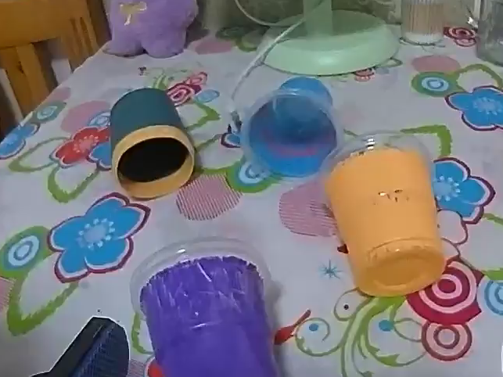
Operator: If you spun the picture half a turn, which of the blue cup at x=292, y=123 or the purple cup at x=213, y=346 would sit lower in the frame?
Robot: the blue cup
Operator: Someone meant to say 'the left one' of the blue cup at x=292, y=123 and the orange cup at x=389, y=213, as the camera sees them, but said 'the right one' by mistake. Which did they intend, the orange cup at x=389, y=213 or the blue cup at x=292, y=123?
Robot: the blue cup
Operator: If a lamp at the camera lit two equally pale objects, which would get more light, the orange cup at x=389, y=213 or the blue cup at x=292, y=123?
Robot: the orange cup
Operator: If a vertical line is drawn on the image halfway between the orange cup at x=389, y=213 and the blue cup at x=292, y=123, is the blue cup at x=292, y=123 to its left or right?
Robot: left
Operator: Suppose someone insists the blue cup at x=292, y=123 is not farther from the camera than the purple cup at x=213, y=346. Are they wrong or right?
Robot: wrong
